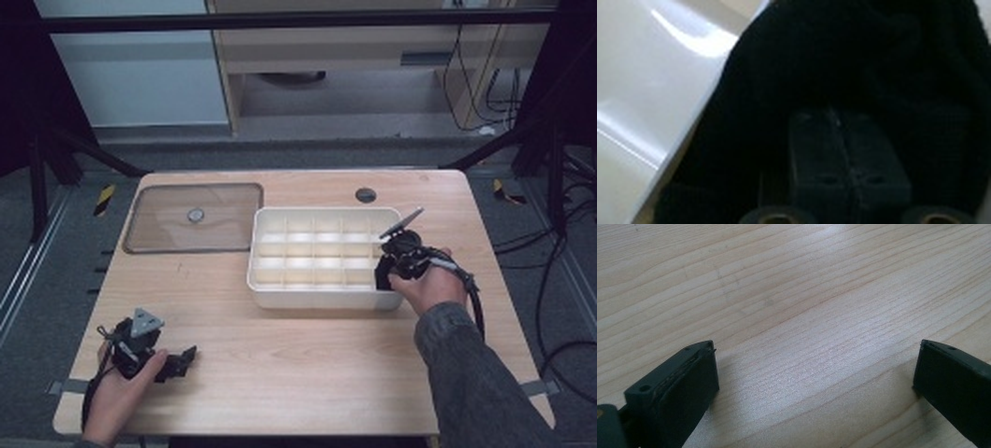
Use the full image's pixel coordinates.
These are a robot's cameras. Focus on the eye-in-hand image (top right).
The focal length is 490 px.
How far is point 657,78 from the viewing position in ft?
0.509

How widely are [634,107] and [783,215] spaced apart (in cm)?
9.7

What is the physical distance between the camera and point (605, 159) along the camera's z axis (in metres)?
0.149

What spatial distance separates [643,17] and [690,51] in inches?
0.74

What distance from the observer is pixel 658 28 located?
15.6cm

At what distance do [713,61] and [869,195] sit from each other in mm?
93

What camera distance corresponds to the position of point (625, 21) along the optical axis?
156 millimetres

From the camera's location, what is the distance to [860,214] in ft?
0.245

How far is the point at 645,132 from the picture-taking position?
0.506 feet

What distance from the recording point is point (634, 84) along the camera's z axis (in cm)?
15.5

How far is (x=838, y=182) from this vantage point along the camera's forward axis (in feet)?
0.253

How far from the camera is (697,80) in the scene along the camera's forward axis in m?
0.155

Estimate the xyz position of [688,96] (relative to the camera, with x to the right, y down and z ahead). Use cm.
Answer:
(-3.3, -0.5, 15.5)

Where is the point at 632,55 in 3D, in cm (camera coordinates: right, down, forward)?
(-5.1, -1.8, 15.5)

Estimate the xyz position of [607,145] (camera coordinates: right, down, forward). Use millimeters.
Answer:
(-58, 11, 153)
